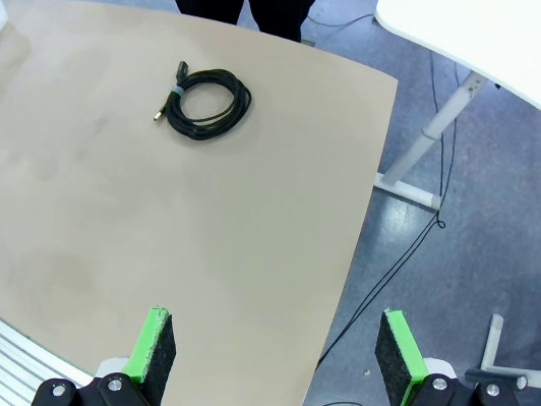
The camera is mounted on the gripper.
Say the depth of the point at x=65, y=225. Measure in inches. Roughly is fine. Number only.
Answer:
19
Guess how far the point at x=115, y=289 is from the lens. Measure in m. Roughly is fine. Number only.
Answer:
0.45
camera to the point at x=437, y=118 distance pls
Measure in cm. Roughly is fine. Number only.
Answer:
98
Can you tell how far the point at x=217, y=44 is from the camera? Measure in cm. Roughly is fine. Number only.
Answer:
59
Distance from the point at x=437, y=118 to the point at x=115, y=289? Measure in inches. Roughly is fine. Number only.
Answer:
37
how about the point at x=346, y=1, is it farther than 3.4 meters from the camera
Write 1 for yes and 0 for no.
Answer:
0
